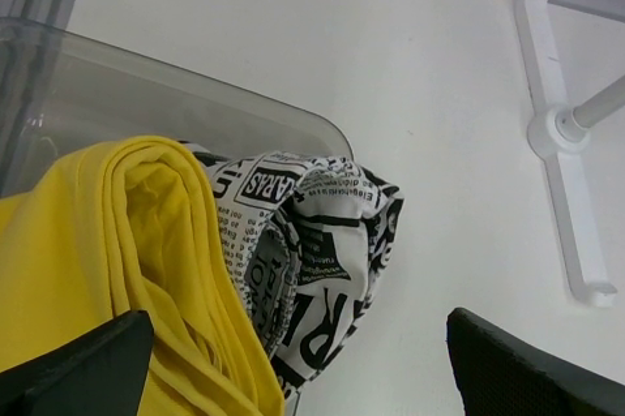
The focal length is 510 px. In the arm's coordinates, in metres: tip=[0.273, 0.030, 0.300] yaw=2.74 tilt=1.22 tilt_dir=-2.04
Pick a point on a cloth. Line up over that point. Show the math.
Cloth: pixel (308, 223)
Where the gripper would land: (247, 381)
Gap right in the picture: about 0.031 m
Gap up in the picture: about 0.091 m
Picture right, in the arm's axes = (cos(yaw), sin(yaw)) = (cos(2.74), sin(2.74)) = (-0.920, 0.391)
Picture up, in the arm's axes = (-sin(yaw), cos(yaw)) = (-0.391, -0.920)
Move = gap right * picture right + gap up * picture up = 0.031 * (-0.920, 0.391) + 0.091 * (-0.391, -0.920) = (-0.064, -0.072) m
Goal = tip + move = (0.273, 0.030) + (-0.064, -0.072) = (0.209, -0.042) m
Distance to move = sqrt((-0.064)^2 + (-0.072)^2) = 0.096 m
Lined up before moving (within 0.02 m)? 0.096 >= 0.02, so no
